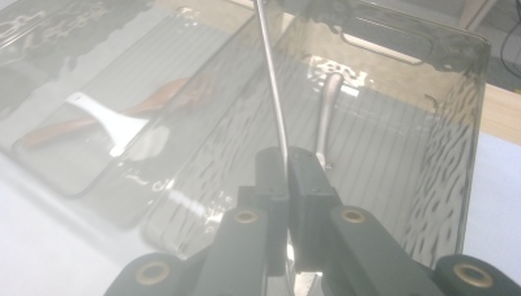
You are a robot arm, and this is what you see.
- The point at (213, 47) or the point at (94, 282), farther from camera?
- the point at (213, 47)
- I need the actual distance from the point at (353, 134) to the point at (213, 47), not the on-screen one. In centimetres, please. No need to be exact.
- About 18 centimetres.
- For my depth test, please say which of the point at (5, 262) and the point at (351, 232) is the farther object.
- That would be the point at (5, 262).
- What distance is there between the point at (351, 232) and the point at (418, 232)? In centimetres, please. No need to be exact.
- The distance is about 17 centimetres.
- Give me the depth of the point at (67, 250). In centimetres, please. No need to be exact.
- I'd estimate 21 centimetres.
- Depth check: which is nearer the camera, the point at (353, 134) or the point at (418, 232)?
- The point at (418, 232) is in front.
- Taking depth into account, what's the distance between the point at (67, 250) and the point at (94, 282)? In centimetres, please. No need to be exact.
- My estimate is 4 centimetres.
